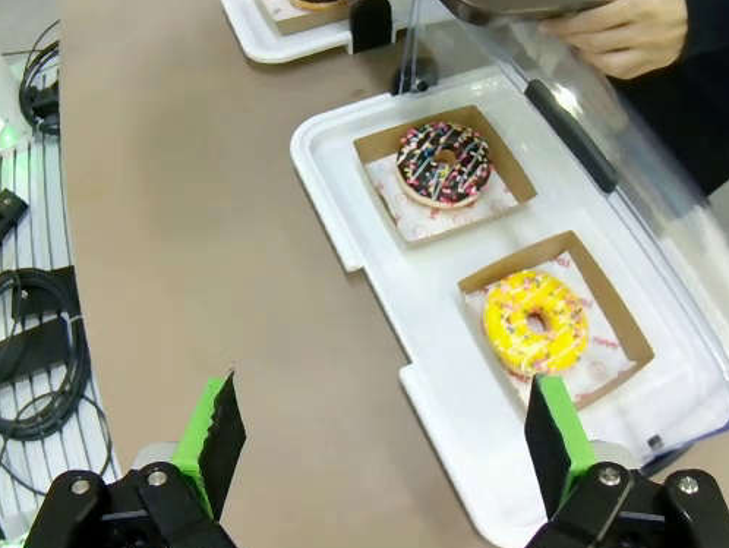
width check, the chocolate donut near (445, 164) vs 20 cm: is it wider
No.

